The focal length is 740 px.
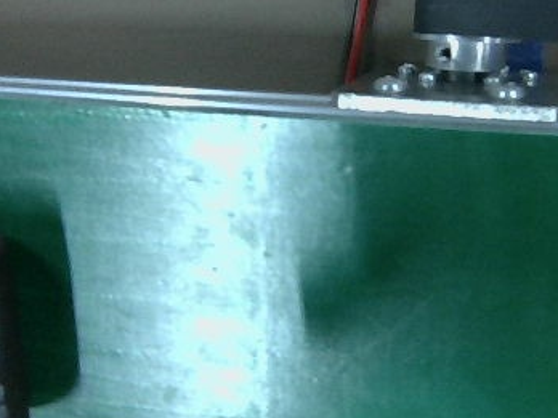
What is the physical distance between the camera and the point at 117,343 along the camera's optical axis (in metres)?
0.190

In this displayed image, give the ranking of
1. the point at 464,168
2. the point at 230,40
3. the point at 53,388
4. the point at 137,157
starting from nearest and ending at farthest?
1. the point at 464,168
2. the point at 137,157
3. the point at 53,388
4. the point at 230,40

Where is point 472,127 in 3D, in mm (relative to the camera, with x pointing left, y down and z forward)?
(-39, -16, 145)

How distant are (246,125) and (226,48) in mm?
77

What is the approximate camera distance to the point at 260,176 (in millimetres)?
166

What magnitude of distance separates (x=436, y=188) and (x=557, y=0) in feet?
0.157

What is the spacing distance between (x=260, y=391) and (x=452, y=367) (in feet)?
0.154

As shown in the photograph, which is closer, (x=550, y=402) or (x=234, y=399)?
(x=550, y=402)

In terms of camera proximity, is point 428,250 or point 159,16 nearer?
point 428,250

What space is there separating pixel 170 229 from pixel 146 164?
1.6 centimetres

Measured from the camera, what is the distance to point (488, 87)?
158mm

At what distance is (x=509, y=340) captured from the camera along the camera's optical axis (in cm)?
15.7

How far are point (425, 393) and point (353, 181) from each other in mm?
51

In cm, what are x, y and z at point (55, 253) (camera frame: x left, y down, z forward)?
(5.5, 1.1, 18.9)

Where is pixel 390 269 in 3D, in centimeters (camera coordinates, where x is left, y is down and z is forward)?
(-2.4, 1.3, 16.2)

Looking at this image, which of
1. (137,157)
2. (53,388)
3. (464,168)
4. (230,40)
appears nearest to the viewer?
(464,168)

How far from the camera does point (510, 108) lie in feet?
0.475

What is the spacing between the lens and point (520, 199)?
14.8 cm

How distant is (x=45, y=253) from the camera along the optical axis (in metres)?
0.190

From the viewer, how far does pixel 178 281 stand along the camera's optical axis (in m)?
0.180

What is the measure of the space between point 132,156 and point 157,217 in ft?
0.050

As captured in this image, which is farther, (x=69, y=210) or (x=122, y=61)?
(x=122, y=61)

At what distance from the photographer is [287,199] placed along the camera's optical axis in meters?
0.165
